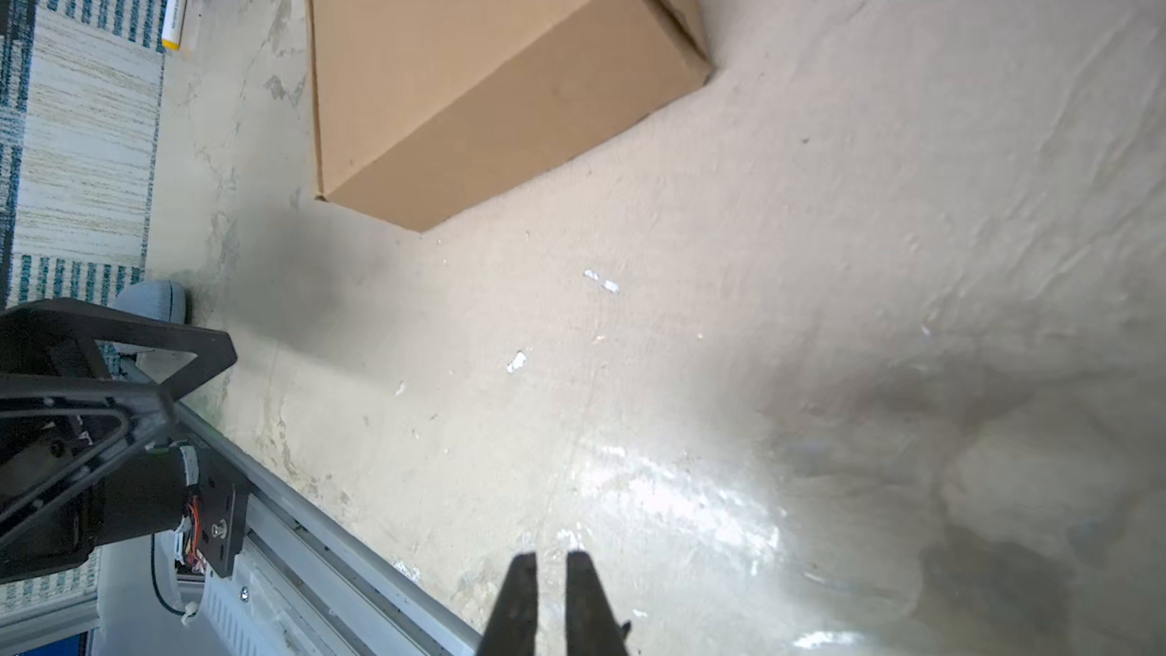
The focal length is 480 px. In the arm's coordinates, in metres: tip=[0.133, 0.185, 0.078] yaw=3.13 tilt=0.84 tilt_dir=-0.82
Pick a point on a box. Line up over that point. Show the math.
Box: pixel (507, 24)
Going straight down, the gripper lands at: (691, 506)
Error right in the image ≈ -0.029 m
Error up in the image ≈ 0.132 m
Image right, in the arm's axes = (cos(yaw), sin(yaw)) = (cos(3.13), sin(3.13)) = (-1.000, 0.012)
Image up, in the arm's axes = (-sin(yaw), cos(yaw)) = (-0.012, -1.000)
Move = error right * image right + error up * image up = -0.029 * (-1.000, 0.012) + 0.132 * (-0.012, -1.000) = (0.027, -0.132) m
Goal = tip + move = (0.133, 0.185) + (0.027, -0.132) = (0.160, 0.053) m
Length of the move = sqrt(0.027^2 + (-0.132)^2) = 0.135 m
Lined up before the move (within 0.02 m)? 0.135 >= 0.02, so no
